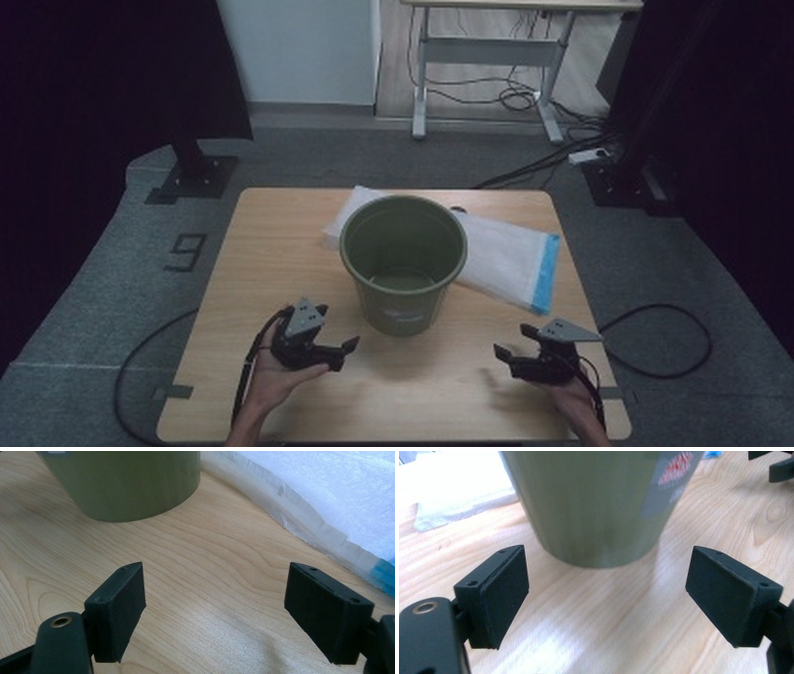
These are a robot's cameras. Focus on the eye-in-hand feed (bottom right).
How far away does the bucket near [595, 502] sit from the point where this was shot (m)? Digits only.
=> 0.141
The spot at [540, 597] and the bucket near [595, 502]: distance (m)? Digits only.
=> 0.109
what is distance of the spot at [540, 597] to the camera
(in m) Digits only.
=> 0.198
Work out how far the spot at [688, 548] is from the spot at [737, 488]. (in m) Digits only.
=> 0.166
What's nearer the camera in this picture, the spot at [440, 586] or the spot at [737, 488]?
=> spot at [440, 586]
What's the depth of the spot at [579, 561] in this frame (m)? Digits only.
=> 0.211
